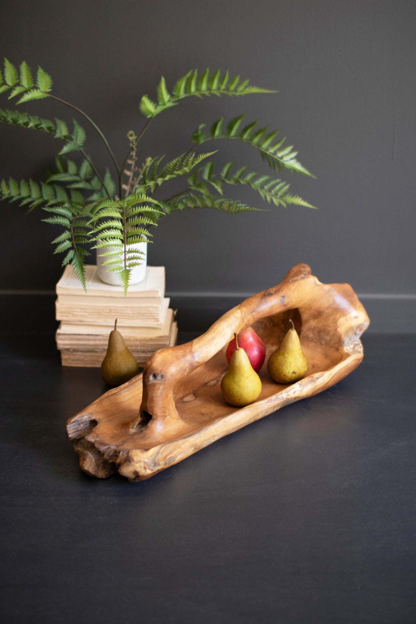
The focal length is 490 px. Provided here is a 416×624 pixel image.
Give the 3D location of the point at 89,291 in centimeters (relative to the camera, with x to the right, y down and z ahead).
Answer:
(-31, -5, 130)

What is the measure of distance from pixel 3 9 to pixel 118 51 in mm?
311

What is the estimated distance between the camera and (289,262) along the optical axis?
1.61m

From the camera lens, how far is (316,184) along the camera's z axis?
1.51m

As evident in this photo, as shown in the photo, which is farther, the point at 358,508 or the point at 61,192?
the point at 61,192

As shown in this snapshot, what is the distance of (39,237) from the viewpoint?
1.53 metres

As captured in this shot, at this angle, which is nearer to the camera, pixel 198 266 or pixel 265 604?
pixel 265 604

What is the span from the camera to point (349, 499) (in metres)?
0.92

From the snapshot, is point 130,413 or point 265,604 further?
point 130,413

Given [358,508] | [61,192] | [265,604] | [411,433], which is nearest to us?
[265,604]

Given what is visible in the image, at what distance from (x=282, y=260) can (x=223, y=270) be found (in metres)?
0.19

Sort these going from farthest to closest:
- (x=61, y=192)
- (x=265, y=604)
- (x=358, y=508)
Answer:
(x=61, y=192) > (x=358, y=508) > (x=265, y=604)

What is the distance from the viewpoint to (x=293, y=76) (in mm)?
1403

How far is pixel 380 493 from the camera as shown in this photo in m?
0.94

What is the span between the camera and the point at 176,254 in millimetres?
1579

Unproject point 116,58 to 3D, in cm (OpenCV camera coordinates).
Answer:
(-25, -70, 137)

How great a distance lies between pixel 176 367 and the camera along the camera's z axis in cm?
98

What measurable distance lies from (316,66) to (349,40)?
11 cm

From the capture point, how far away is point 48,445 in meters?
1.06

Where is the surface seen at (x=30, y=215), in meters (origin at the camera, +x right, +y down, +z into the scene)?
(-0.54, -0.29, 1.50)

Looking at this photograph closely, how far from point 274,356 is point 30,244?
0.85 metres

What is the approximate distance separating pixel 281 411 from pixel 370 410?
22 centimetres

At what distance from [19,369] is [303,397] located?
0.78 m
